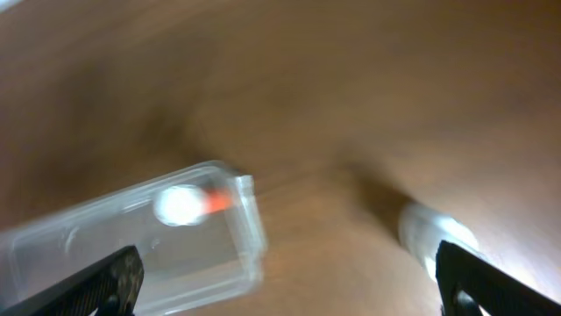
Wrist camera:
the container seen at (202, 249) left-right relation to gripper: left
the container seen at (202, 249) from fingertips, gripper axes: 104 mm to the left, 202 mm down, 224 mm forward
